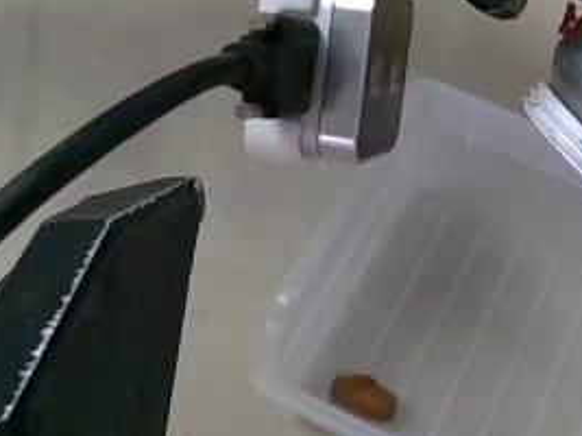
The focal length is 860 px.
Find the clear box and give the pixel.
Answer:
(469,332)

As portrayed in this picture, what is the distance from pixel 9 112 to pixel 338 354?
0.455ft

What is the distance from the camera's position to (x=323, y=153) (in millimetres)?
173

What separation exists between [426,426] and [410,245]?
0.059 m

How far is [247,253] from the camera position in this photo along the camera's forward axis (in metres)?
0.276

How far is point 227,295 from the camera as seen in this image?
0.879 feet

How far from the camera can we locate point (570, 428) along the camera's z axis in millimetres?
246

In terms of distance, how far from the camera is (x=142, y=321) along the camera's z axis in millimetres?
85

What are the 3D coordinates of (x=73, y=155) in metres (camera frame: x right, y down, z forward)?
(-0.034, -0.010, 0.140)

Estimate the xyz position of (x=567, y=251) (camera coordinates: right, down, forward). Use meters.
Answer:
(0.091, 0.011, 0.280)

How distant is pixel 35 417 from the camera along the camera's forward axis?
2.53 inches

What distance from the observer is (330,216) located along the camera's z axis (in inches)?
11.20

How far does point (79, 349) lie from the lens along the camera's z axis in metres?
0.070

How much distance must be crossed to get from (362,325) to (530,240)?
65mm
